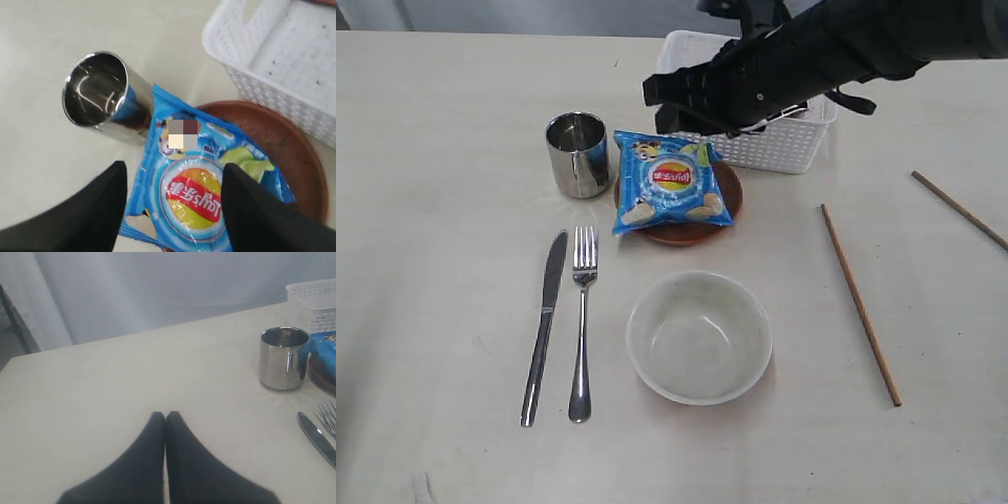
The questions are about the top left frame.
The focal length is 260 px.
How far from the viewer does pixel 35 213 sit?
0.306 m

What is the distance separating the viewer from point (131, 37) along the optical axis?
32.7 cm

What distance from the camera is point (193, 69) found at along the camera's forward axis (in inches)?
11.08

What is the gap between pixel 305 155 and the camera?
20.4cm

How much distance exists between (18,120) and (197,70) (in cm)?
25.7

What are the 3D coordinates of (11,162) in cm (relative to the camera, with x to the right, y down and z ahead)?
(-20.6, 6.2, 34.4)

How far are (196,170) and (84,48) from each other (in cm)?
25.0

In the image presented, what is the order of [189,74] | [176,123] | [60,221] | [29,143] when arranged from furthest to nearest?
[29,143] → [189,74] → [176,123] → [60,221]

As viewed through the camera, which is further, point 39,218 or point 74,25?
point 74,25

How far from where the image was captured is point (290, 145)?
0.212 m

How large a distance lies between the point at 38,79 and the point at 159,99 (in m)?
0.242

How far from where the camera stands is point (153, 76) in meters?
0.299

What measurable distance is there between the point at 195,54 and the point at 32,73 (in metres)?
0.245

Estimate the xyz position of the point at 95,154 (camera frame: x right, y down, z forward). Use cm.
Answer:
(-8.3, 4.5, 29.8)

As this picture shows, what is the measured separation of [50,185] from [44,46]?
204 millimetres

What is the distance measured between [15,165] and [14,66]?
157mm

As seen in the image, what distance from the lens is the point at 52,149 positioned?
0.324m

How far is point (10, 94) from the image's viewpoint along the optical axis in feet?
1.258

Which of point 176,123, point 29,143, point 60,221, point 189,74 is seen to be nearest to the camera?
point 60,221

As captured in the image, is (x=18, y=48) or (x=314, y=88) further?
(x=18, y=48)

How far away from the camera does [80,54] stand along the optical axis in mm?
352

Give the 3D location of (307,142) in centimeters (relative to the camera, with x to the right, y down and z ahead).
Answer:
(10.9, 2.1, 20.3)

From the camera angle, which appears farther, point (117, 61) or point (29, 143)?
point (29, 143)
